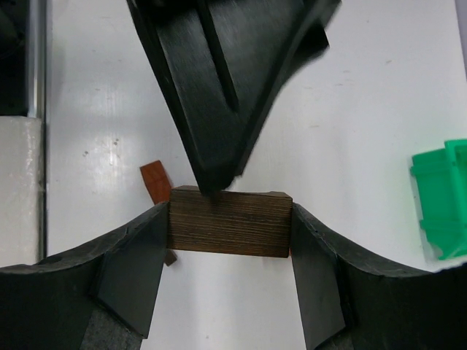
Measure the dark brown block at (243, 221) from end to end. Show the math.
Real size ≈ 5.8 cm
Opposite edges: (169, 217), (289, 225)
Size in the image = sqrt((289 - 169)^2 + (225 - 217)^2) = 120 px
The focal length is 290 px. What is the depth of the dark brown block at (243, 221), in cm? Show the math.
Depth = focal length * real size / size in the image = 290 * 5.8 / 120 = 14.0 cm
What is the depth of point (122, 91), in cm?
40.1
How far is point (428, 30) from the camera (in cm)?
52.6
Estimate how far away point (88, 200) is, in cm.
37.5
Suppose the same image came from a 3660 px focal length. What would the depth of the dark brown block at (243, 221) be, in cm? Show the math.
Depth = focal length * real size / size in the image = 3660 * 5.8 / 120 = 176.9 cm
